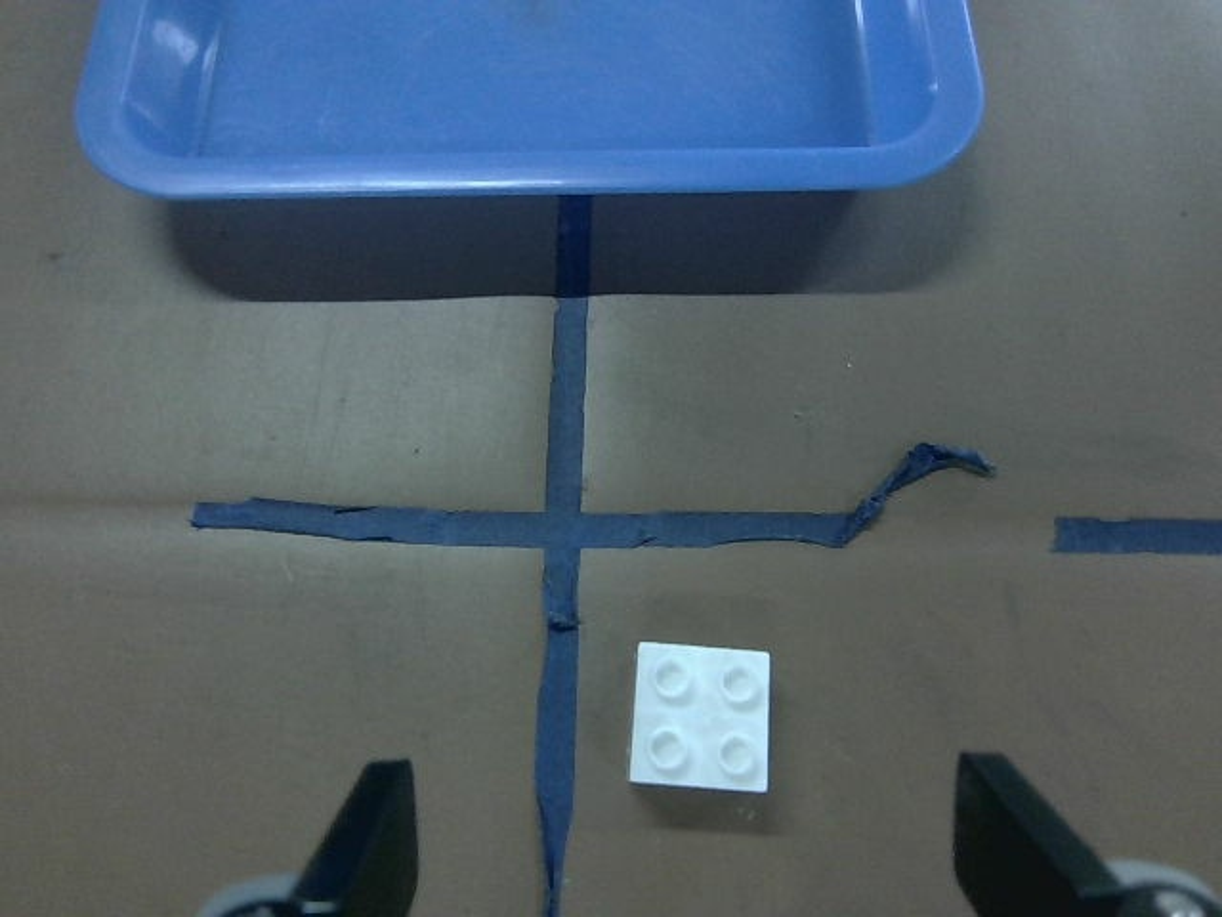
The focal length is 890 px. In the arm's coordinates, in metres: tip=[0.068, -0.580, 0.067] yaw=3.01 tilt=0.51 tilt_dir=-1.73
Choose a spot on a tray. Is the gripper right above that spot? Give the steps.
Tray: pixel (210, 96)
Where the gripper would land: (665, 789)
Offset right in the picture ≈ -0.142 m
Offset up in the picture ≈ 0.217 m
Picture right, in the arm's axes = (cos(yaw), sin(yaw)) = (cos(3.01), sin(3.01)) = (-0.991, 0.131)
Picture up, in the arm's axes = (-sin(yaw), cos(yaw)) = (-0.131, -0.991)
Move = offset right × picture right + offset up × picture up = -0.142 × (-0.991, 0.131) + 0.217 × (-0.131, -0.991) = (0.112, -0.234) m
Goal = tip + move = (0.068, -0.580) + (0.112, -0.234) = (0.180, -0.814) m
Length of the move = √(0.112² + (-0.234)²) = 0.259 m
Lined up (within 0.02 m)? 0.259 ≥ 0.02, so no
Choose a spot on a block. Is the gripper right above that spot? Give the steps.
Block: pixel (701, 696)
Where the gripper would land: (665, 789)
Offset right in the picture ≈ 0.009 m
Offset up in the picture ≈ 0.020 m
Picture right, in the arm's axes = (cos(yaw), sin(yaw)) = (cos(3.01), sin(3.01)) = (-0.991, 0.131)
Picture up, in the arm's axes = (-sin(yaw), cos(yaw)) = (-0.131, -0.991)
Move = offset right × picture right + offset up × picture up = 0.009 × (-0.991, 0.131) + 0.020 × (-0.131, -0.991) = (-0.012, -0.019) m
Goal = tip + move = (0.068, -0.580) + (-0.012, -0.019) = (0.056, -0.599) m
Length of the move = √((-0.012)² + (-0.019)²) = 0.022 m
Lined up (within 0.02 m)? 0.022 ≥ 0.02, so no
